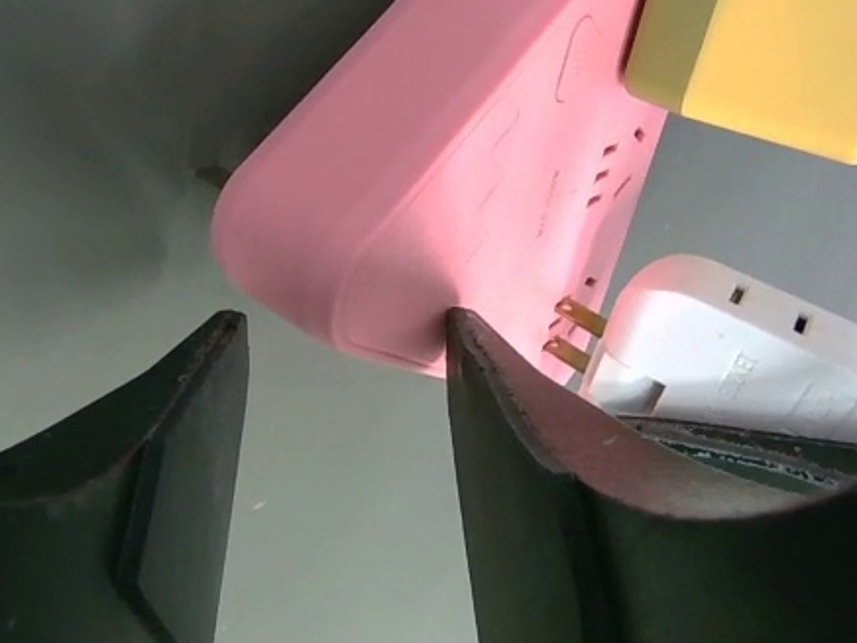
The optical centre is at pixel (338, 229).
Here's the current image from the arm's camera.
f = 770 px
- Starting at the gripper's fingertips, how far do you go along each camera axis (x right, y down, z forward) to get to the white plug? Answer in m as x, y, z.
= 0.075, 0.005, 0.009
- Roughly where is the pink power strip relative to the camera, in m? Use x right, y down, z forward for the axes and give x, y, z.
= 0.019, -0.010, 0.122
